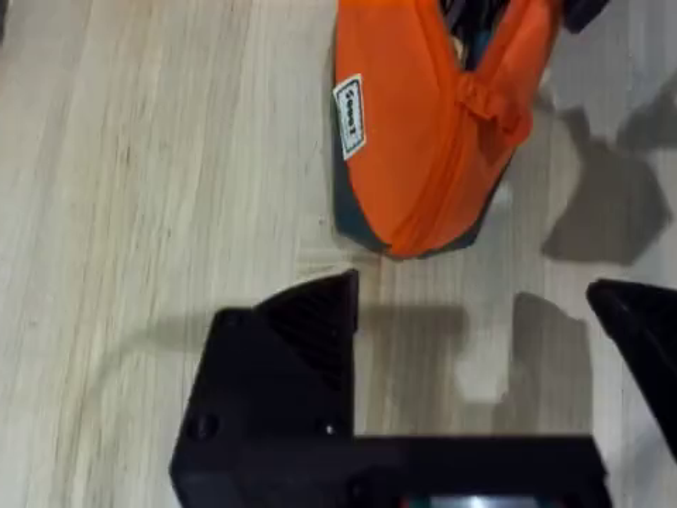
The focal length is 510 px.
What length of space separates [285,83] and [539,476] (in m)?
0.258

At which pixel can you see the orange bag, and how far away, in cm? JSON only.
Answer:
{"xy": [428, 134], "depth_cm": 20.9}

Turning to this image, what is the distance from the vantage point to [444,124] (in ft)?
0.665

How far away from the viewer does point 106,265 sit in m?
0.283

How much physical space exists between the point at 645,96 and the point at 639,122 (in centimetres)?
1.7

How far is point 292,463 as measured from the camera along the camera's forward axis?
111 millimetres

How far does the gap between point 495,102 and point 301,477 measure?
15.4cm

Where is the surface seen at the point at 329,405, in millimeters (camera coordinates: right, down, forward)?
(-2, 39, 133)

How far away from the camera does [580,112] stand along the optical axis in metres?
0.302

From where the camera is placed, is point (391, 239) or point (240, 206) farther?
point (240, 206)

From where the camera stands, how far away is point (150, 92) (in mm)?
300

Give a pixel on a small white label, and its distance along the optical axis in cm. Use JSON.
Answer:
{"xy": [351, 116], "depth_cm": 25.0}

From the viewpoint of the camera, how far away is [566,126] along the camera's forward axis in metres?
0.300

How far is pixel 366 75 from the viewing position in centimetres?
24.1

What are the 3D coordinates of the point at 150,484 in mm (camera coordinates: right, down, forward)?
(-95, 117, 264)

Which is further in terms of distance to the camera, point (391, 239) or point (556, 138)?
point (556, 138)

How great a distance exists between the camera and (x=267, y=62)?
0.999 feet

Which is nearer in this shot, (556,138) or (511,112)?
(511,112)

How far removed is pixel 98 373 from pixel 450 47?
23.3 cm
